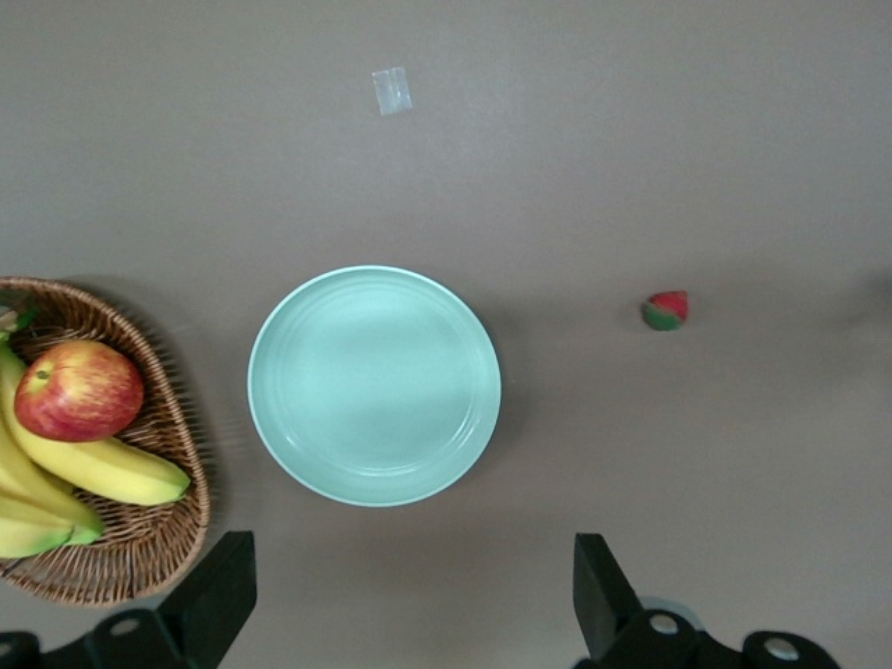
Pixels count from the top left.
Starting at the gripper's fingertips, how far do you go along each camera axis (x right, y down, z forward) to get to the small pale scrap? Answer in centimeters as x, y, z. (-3.3, -24.6, 23.3)
